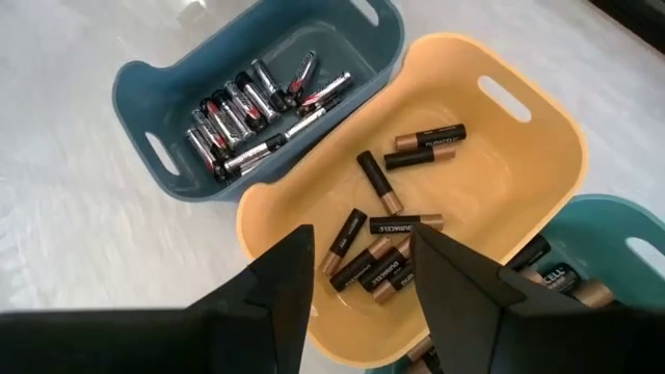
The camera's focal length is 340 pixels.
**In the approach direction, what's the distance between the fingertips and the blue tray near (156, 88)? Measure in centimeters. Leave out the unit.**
12.5

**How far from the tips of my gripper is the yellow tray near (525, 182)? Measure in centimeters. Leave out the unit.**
12.8

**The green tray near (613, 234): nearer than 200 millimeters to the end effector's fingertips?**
yep

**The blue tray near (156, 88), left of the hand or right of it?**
left

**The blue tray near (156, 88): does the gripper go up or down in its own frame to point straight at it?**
up

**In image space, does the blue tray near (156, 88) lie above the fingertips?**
yep

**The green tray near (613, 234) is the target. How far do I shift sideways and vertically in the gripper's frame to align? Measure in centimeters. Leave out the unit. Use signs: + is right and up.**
(12.3, -2.2)

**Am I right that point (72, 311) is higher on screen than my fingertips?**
nope

